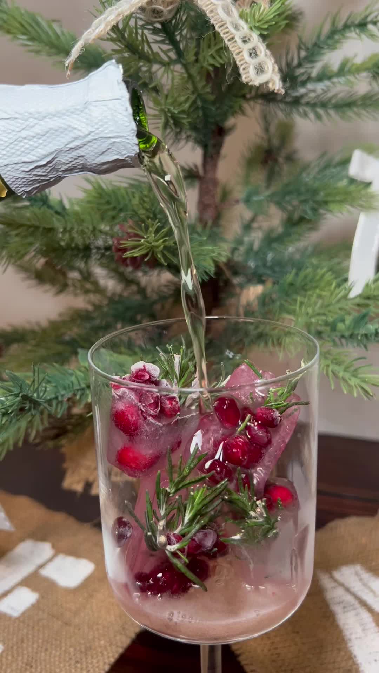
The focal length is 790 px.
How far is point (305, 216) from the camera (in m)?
0.396
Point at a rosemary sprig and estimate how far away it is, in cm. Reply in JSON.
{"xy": [180, 510], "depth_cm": 26.4}
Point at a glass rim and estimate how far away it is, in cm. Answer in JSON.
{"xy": [211, 388], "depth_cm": 26.0}
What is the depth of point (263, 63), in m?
0.315
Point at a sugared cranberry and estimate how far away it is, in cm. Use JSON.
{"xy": [134, 461], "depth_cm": 28.1}
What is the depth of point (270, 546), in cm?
27.6
